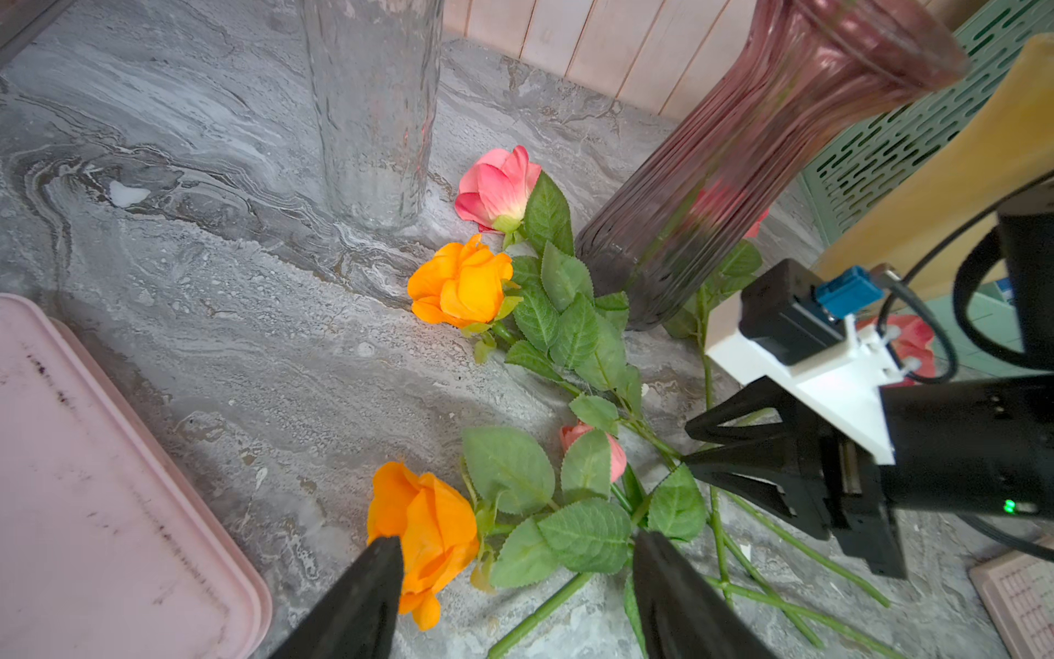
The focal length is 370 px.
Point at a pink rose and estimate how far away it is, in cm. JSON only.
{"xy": [495, 188], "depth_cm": 28.3}
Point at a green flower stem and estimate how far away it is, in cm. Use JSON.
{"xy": [572, 586], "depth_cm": 21.3}
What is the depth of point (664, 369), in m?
0.313
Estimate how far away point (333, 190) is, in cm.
25.1
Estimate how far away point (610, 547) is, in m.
0.206
